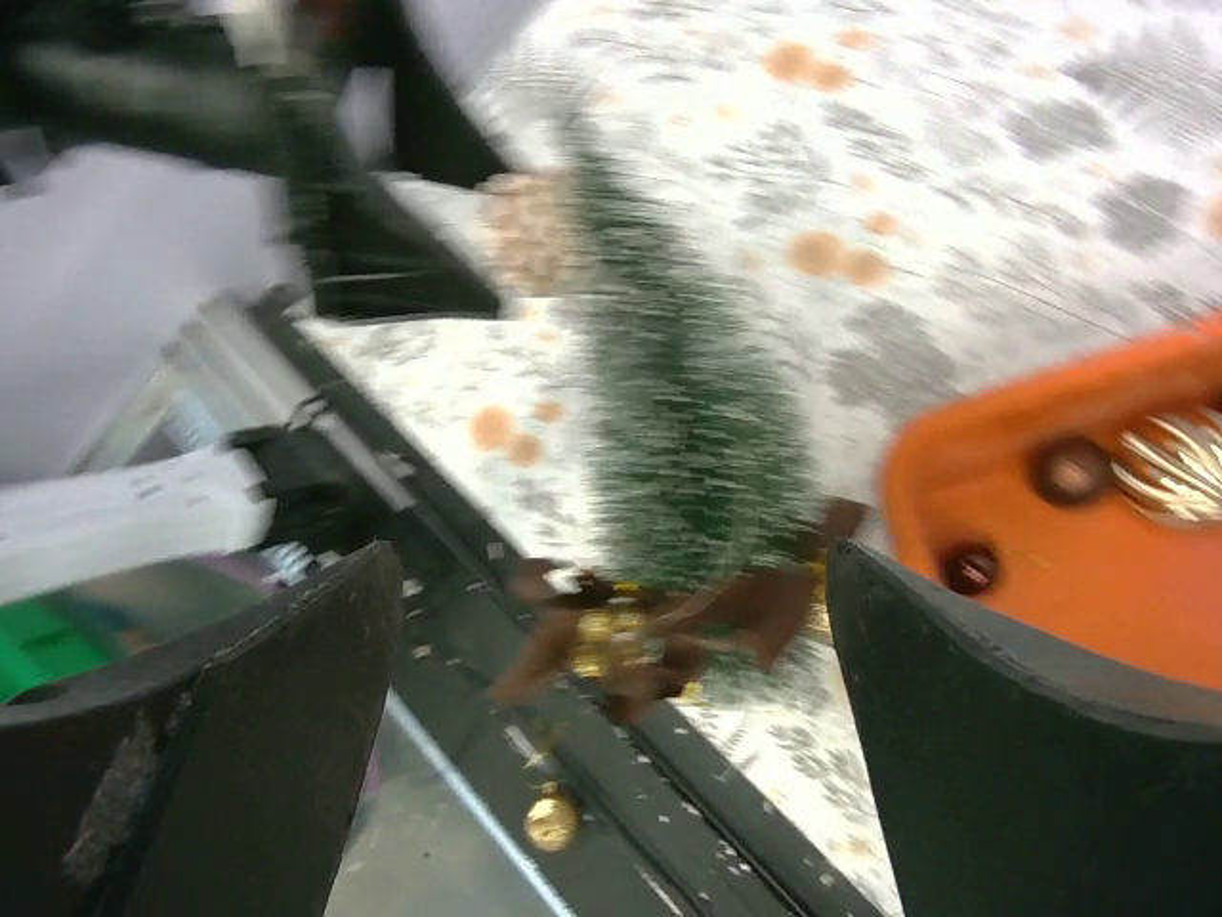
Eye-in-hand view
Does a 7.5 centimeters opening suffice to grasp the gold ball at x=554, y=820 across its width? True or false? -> true
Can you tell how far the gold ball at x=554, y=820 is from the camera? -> about 20.9 inches
